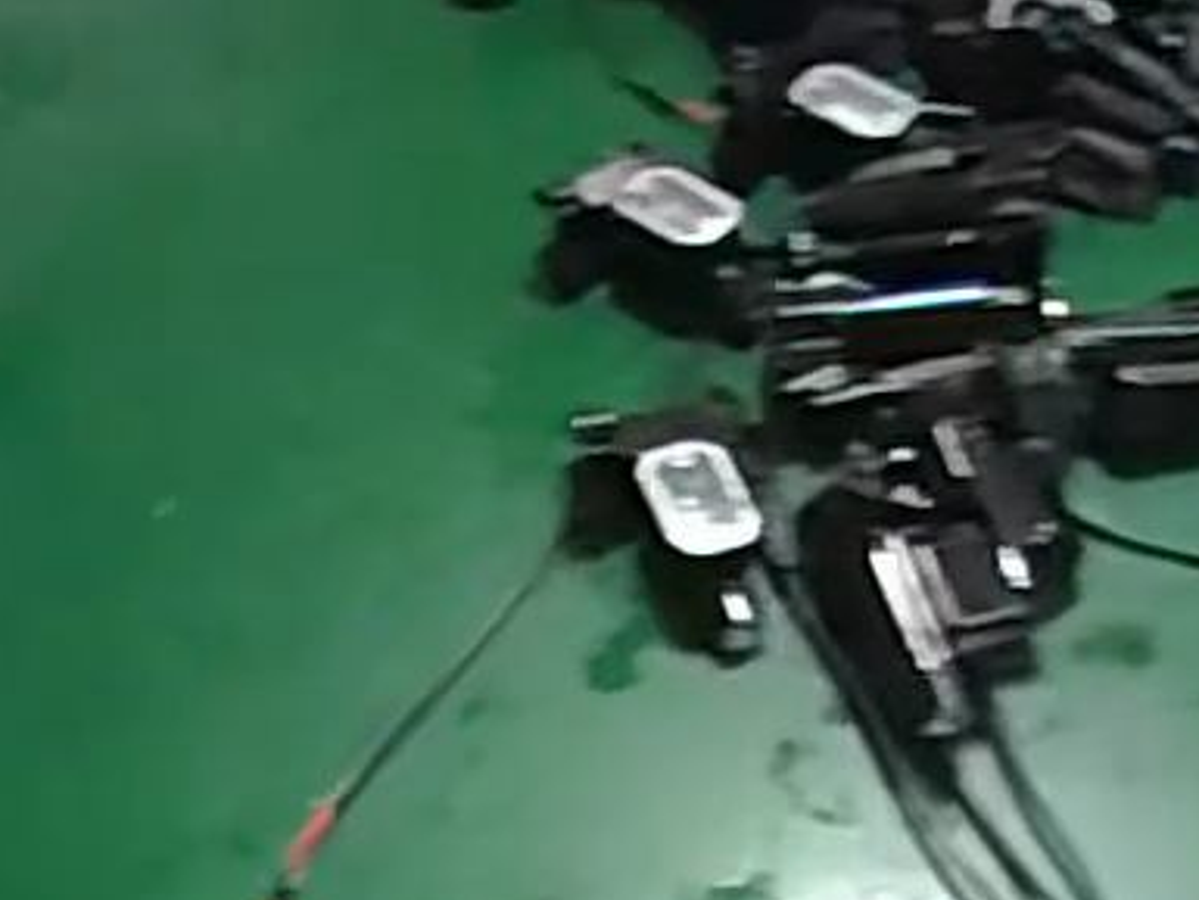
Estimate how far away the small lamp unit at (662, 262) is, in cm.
68.0
